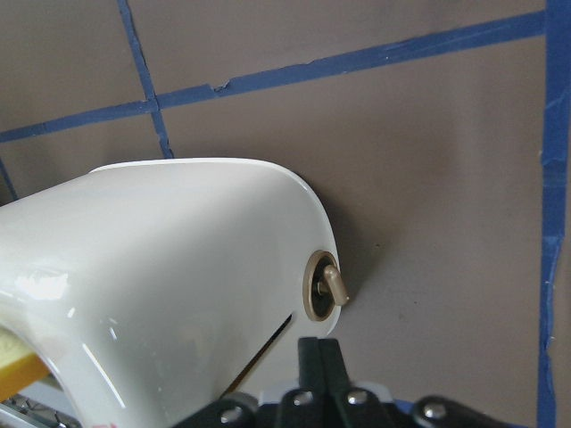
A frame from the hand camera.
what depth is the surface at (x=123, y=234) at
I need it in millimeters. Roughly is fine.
175 mm.
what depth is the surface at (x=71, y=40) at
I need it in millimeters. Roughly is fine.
309 mm.
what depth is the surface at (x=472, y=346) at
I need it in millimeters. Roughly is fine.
250 mm.
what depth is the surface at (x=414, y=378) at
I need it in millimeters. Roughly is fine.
281 mm.
